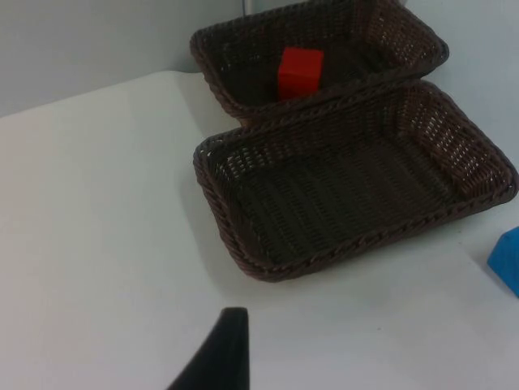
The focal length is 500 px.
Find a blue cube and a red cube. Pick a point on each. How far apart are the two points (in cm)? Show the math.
Blue cube: at (503, 260), depth ≈ 47.3 cm
Red cube: at (302, 64), depth ≈ 60.3 cm
Gap in the image plane ≈ 28.5 cm
Depth gap = 60.3 - 47.3 = 13.0 cm
Total distance = √(gap in the image plane² + depth gap²) = √(28.5² + 13.0²) = 31.3 cm
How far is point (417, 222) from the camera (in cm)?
45.9
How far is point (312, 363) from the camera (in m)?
0.441
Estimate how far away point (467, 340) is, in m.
0.450
